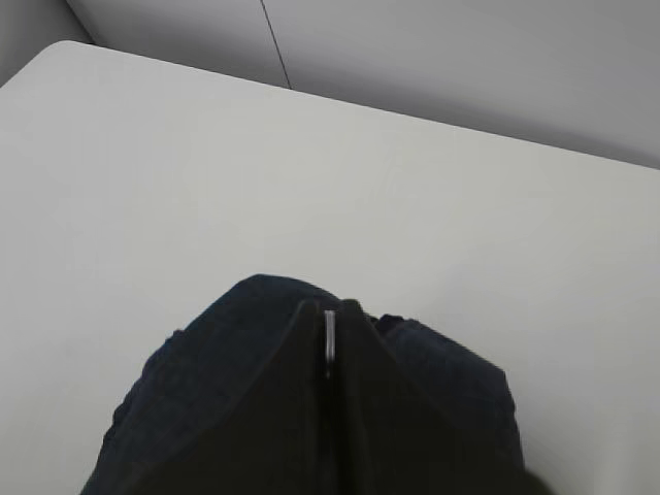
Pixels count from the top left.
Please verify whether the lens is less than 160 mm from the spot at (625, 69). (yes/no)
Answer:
No
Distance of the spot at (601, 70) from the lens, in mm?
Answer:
362 mm
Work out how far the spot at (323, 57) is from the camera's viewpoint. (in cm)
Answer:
51.2 cm
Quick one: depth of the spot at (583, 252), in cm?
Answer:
36.8 cm
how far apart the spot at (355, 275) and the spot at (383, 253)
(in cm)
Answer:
2.9 cm
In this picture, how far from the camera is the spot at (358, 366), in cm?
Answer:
8.7 cm
